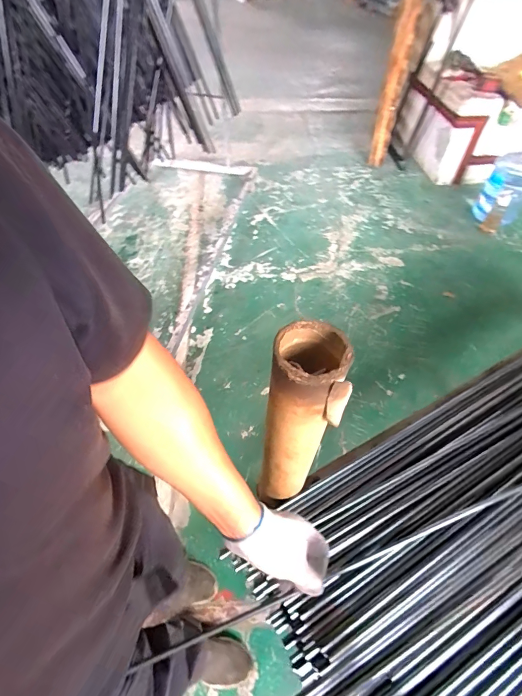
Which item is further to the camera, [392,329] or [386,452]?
[392,329]

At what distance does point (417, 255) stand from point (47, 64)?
1803 millimetres

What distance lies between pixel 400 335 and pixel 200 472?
5.255 ft

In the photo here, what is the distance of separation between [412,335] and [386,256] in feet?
1.677

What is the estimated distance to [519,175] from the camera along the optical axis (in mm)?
1959

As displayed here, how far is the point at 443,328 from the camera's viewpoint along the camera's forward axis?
1.915 meters

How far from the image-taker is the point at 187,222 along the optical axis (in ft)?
7.594

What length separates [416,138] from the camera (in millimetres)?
2399

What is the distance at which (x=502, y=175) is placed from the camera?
2.030 m

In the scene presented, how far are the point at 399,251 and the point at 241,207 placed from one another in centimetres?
97.9

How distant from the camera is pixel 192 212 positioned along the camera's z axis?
2361 millimetres

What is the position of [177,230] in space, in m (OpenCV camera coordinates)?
(-0.492, -0.691, 2.247)

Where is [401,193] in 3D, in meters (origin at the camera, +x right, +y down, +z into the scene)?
(0.866, -0.951, 2.356)

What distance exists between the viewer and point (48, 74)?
113.4cm

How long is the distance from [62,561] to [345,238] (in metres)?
2.186

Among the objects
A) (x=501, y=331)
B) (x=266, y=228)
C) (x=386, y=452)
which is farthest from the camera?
(x=266, y=228)

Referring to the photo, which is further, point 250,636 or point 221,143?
point 221,143

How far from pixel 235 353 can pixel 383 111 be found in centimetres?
178.1

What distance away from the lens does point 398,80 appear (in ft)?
7.115

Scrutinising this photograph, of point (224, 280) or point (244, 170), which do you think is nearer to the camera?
point (224, 280)

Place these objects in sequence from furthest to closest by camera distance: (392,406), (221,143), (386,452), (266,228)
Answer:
(221,143)
(266,228)
(392,406)
(386,452)

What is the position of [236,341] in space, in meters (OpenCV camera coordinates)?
(-0.112, -0.031, 1.774)

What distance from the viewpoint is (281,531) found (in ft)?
1.552
